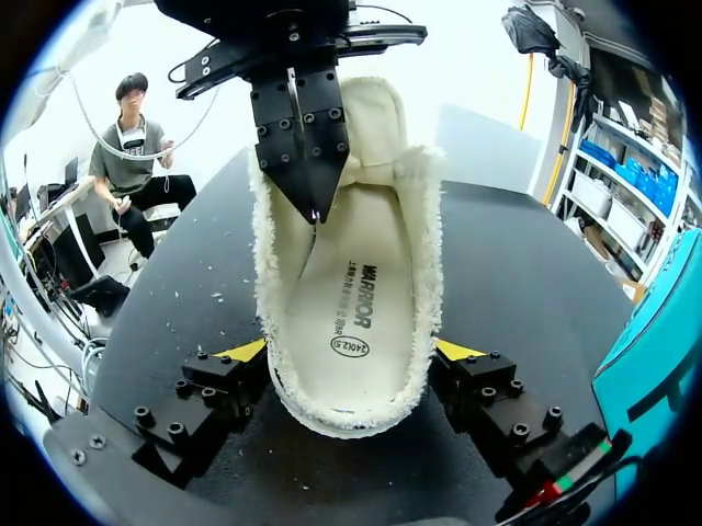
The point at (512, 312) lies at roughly 0.150 metres from the camera.
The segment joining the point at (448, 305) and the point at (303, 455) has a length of 0.135 metres.
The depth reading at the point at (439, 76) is 1.097 metres.
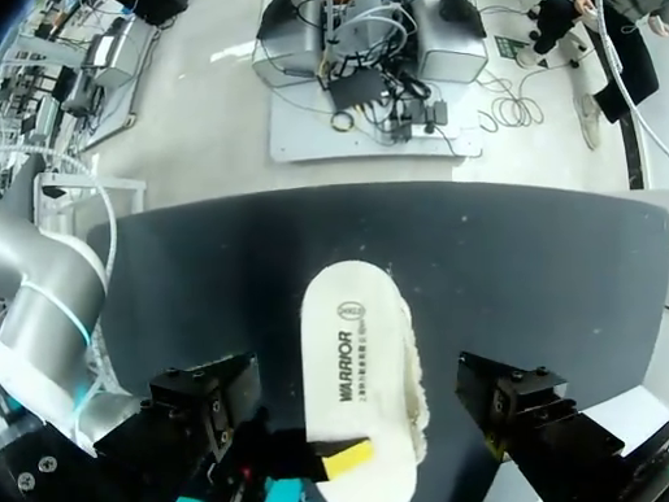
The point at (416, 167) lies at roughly 0.972 metres from the camera.
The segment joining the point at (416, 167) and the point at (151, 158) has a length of 1.313 metres.
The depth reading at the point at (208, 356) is 0.366 metres.
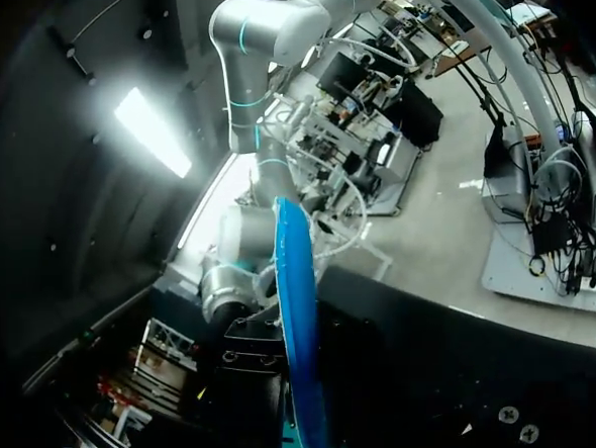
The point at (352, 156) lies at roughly 2.186 metres from the camera.
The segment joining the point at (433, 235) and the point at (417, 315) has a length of 1.143 metres.
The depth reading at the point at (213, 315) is 0.282 metres.
